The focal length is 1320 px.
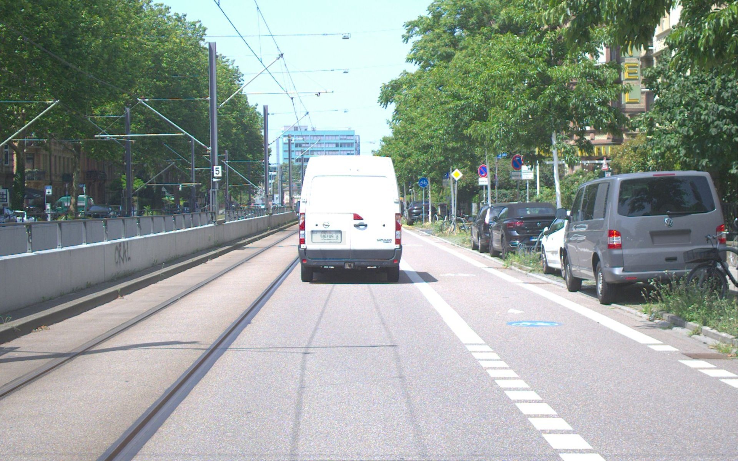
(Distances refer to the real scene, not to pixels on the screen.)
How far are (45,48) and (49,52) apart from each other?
35 cm

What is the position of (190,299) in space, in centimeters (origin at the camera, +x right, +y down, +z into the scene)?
(-298, 125, 2225)

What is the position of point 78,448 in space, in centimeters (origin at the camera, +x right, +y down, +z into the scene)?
(-185, 142, 848)

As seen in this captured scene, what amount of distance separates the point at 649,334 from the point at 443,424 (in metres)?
7.23

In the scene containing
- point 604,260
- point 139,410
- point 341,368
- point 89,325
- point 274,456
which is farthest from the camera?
point 604,260

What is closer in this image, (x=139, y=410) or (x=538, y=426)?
(x=538, y=426)

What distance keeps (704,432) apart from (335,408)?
2.78 m

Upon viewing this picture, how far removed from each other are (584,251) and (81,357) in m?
10.9

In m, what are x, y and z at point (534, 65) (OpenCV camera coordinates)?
(4.05, -3.86, 31.83)

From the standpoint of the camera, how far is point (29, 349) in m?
14.7

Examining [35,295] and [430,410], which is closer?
[430,410]

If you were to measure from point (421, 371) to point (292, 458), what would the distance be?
4.50 meters

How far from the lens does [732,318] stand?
1573cm

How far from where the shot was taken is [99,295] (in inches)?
841

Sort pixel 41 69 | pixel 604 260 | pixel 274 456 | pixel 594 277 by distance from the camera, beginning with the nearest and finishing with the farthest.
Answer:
1. pixel 274 456
2. pixel 604 260
3. pixel 594 277
4. pixel 41 69

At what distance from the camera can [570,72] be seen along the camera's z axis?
99.0ft

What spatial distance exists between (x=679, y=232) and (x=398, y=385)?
8987mm

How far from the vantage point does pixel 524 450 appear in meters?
8.46

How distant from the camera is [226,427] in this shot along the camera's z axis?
9358 millimetres

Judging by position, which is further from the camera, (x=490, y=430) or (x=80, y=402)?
(x=80, y=402)

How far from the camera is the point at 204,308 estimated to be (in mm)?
20269

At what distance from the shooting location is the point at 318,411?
10.1m

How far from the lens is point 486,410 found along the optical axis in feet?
33.4
